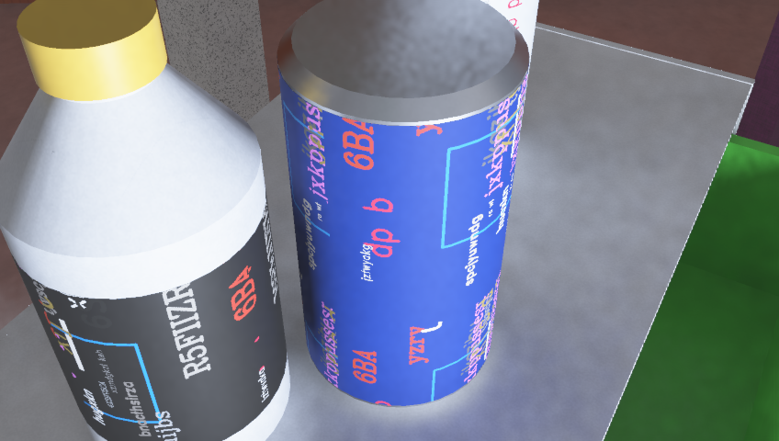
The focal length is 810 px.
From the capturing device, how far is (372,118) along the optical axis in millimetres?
190

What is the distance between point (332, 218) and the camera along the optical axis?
0.217 meters

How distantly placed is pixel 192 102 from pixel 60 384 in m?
0.133

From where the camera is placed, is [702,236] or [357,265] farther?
[702,236]

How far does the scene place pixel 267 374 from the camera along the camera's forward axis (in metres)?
0.246

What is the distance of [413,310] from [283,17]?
270.7 cm

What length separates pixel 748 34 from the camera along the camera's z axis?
2.741m

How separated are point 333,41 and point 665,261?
7.05 inches

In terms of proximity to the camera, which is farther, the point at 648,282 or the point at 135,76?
the point at 648,282

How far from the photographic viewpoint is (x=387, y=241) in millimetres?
215

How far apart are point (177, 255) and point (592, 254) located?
187 millimetres

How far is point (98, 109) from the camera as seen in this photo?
181mm

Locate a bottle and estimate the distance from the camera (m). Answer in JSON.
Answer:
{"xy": [143, 232], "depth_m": 0.186}

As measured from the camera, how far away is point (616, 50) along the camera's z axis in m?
0.440

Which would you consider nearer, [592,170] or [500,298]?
[500,298]

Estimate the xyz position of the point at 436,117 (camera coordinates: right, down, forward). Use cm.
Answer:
(1.1, -2.4, 19.0)

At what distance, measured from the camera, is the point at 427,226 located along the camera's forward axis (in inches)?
8.35

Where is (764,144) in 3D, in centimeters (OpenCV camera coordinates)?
(19.7, -4.0, 42.5)
